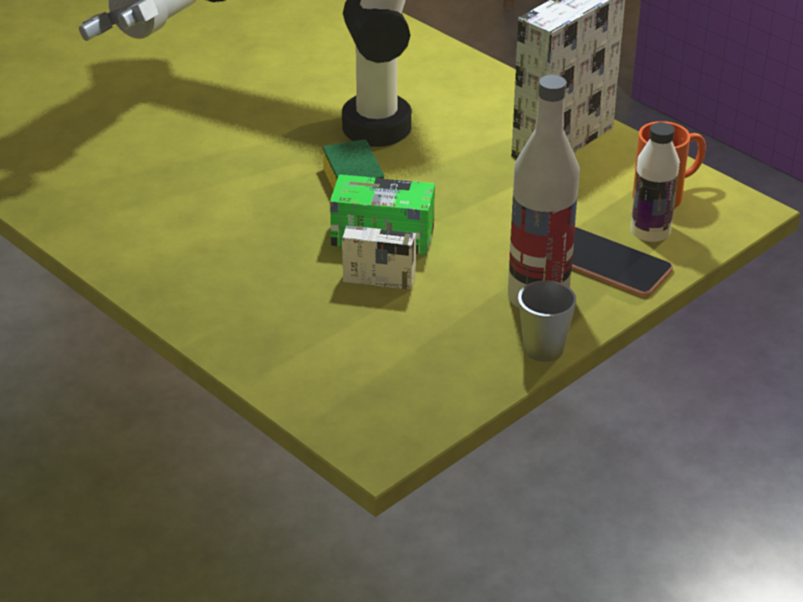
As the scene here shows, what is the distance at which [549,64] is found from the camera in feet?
7.21

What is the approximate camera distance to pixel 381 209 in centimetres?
211.9

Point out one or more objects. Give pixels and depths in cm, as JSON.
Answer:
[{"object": "cup", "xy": [545, 318], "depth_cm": 193.7}]

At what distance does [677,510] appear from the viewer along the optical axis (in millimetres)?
2794

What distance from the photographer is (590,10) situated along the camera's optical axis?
2.21 m

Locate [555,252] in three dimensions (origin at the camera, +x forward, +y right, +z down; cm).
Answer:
(200.7, 18.2, -5.7)

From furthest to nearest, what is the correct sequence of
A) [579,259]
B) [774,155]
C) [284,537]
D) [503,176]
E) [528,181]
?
[774,155] → [284,537] → [503,176] → [579,259] → [528,181]

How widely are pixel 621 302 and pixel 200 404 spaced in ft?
3.69

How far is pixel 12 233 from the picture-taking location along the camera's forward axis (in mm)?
2199

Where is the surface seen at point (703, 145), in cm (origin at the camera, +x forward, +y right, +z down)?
(223.5, 39.6, -20.4)

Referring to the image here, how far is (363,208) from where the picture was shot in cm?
212.3

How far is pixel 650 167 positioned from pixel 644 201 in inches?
1.99

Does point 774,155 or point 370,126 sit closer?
point 370,126

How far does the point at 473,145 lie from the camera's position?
2.35 metres

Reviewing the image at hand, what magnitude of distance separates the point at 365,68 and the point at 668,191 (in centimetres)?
45.4

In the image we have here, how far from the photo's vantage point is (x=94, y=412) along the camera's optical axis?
2978 millimetres

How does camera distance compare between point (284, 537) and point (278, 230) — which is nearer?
point (278, 230)

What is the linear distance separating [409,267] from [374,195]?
0.389 feet
